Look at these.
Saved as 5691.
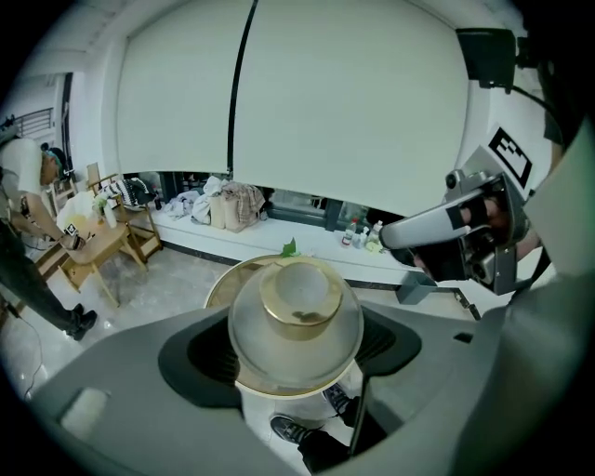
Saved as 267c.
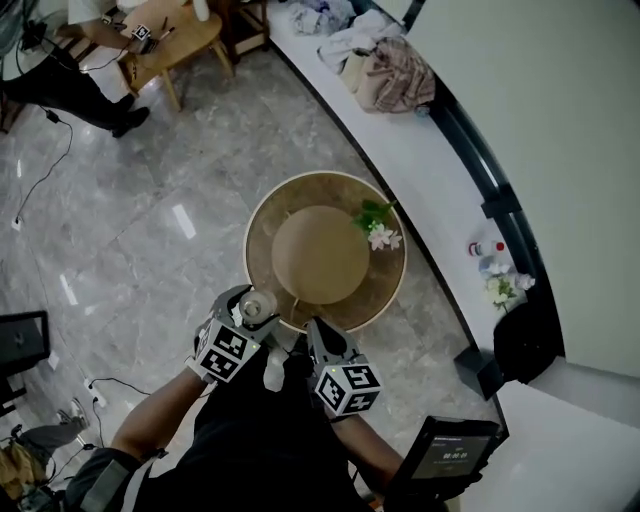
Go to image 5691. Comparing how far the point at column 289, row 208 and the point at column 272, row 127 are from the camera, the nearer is the point at column 272, row 127.
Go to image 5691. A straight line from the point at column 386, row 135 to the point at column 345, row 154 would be three hundred seventeen millimetres long.
